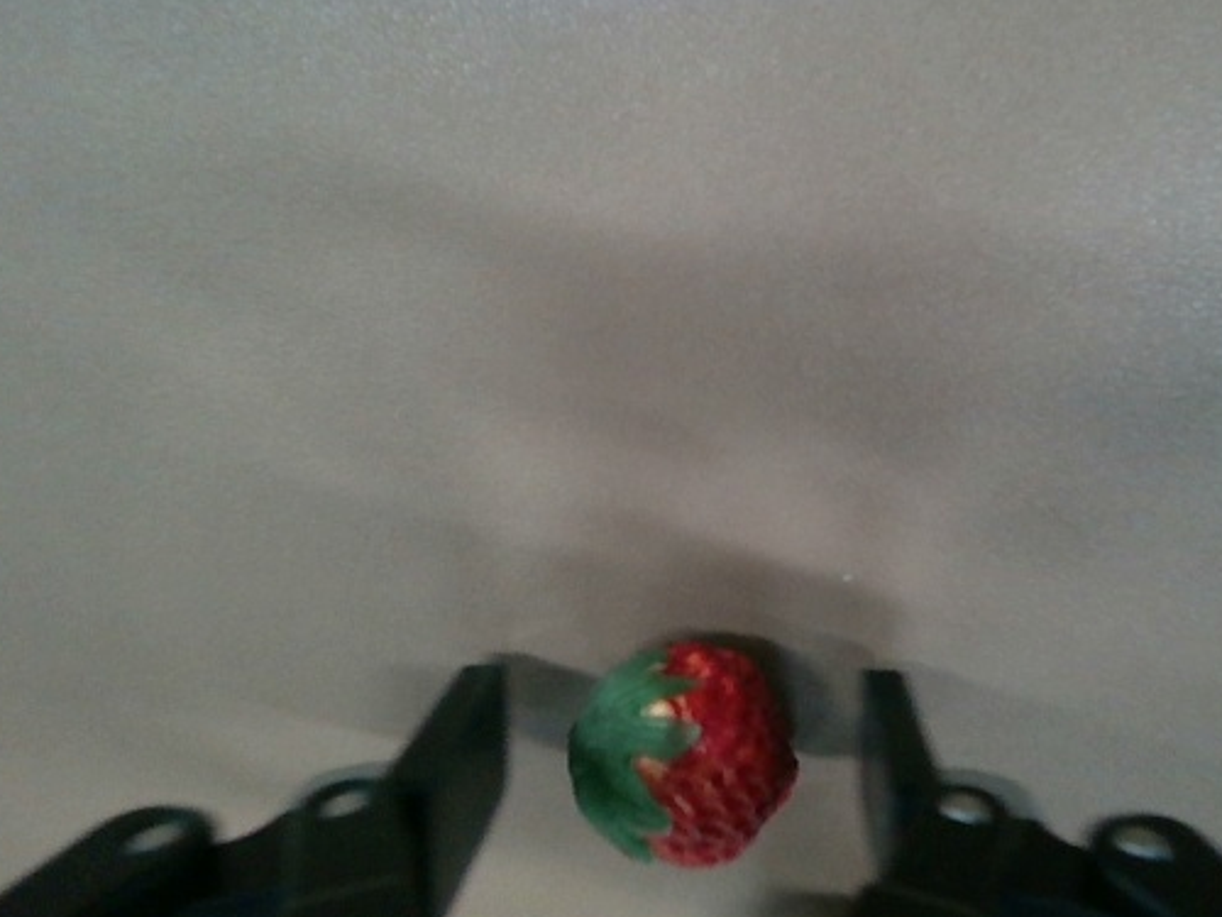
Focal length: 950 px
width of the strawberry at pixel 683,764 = 30 millimeters.
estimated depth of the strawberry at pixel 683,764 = 127 millimeters.
